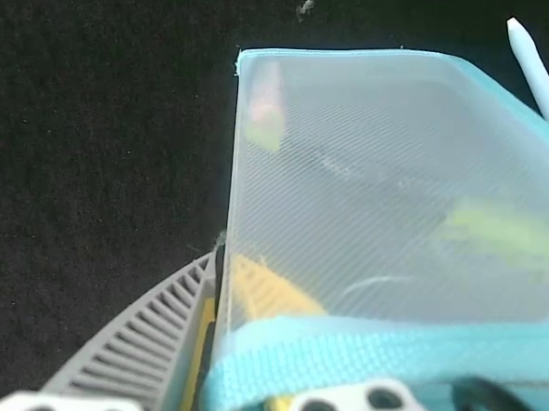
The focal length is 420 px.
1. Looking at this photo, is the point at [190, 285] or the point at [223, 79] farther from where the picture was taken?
point at [223, 79]
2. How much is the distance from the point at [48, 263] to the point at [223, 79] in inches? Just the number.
6.0
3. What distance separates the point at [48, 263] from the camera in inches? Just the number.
9.9
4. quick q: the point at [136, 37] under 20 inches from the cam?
yes
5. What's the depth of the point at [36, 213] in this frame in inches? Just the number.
9.8
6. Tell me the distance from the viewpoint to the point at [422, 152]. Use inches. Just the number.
7.4
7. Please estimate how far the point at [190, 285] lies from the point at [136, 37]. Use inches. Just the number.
7.0
